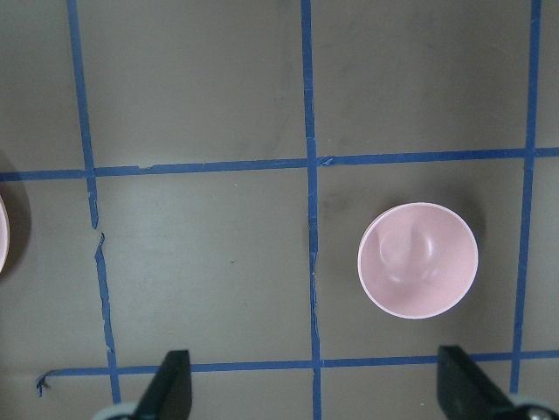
In camera coordinates, the surface at (347, 331) has a depth of 0.47 metres.
The depth of the surface at (432, 334) is 0.47 metres.
The distance between the lens and the surface at (3, 126) is 0.44 metres.
As the crow flies, the surface at (3, 126) to the surface at (56, 352) is 0.27 metres.
